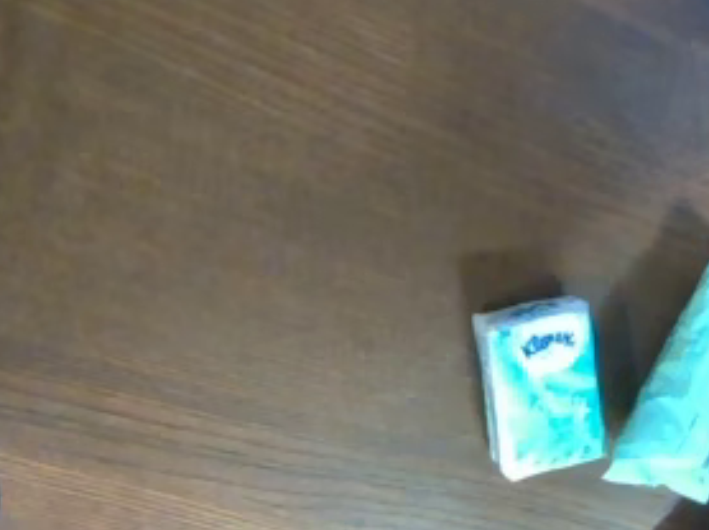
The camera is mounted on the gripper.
What's the span of the teal packet seen at (534, 340) along its longest direction? (Unit: millimetres) Format: JSON
Answer:
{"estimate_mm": 78}
width check, the teal packet seen at (534, 340) vs 23 millimetres: is it wider
Format: JSON
Answer:
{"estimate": true}
If I'm looking through this camera, how far away is the teal packet seen at (534, 340)? (Unit: millimetres) Format: JSON
Answer:
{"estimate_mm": 379}
